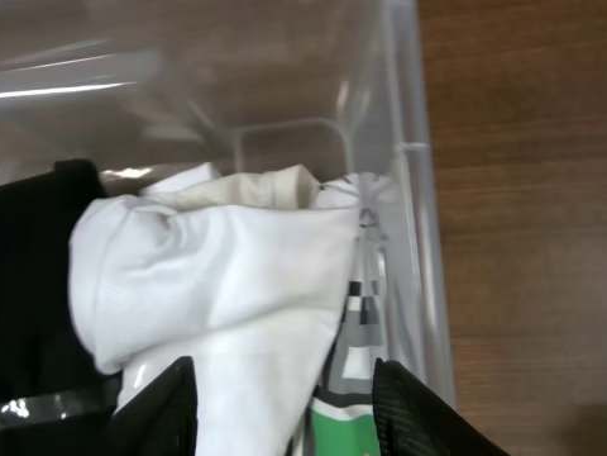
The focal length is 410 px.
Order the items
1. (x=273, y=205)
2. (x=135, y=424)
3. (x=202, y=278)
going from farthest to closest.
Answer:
(x=273, y=205), (x=202, y=278), (x=135, y=424)

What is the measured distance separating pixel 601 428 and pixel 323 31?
284 mm

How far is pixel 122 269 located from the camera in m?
0.188

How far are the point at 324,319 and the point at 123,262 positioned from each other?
0.097 m

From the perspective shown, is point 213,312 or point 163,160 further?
point 163,160

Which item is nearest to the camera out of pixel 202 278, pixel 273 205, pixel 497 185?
pixel 202 278

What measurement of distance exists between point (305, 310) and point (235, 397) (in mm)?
55

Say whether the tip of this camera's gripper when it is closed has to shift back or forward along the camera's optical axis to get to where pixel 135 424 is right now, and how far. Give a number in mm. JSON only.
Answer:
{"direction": "back", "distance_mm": 34}

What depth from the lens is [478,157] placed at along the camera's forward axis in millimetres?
247

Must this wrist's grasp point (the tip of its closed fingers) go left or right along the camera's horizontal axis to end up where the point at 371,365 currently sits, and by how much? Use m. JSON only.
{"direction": "right", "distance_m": 0.034}

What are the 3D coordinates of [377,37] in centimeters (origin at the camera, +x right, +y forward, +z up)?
(4.6, 25.8, 12.0)

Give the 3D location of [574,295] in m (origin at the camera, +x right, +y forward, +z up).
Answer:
(0.155, 0.236, -0.039)

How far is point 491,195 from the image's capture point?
24.4 cm

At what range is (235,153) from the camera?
258mm

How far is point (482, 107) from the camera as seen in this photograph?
0.816 feet

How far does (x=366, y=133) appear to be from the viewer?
25.3cm

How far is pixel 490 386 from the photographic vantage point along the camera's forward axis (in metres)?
0.236

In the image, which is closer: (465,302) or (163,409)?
(163,409)

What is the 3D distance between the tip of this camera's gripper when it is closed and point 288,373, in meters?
0.103

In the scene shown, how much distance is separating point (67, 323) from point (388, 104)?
214mm

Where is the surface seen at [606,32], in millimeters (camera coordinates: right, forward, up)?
(180, 245, 116)

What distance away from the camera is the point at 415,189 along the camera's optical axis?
9.78 inches

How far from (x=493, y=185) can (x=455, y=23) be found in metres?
0.103

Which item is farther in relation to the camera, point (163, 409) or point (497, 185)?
point (497, 185)

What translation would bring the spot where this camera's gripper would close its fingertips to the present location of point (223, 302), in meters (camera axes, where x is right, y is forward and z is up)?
(-0.035, 0.092, 0.001)

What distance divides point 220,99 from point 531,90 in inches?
7.52

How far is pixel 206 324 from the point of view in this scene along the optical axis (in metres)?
0.189
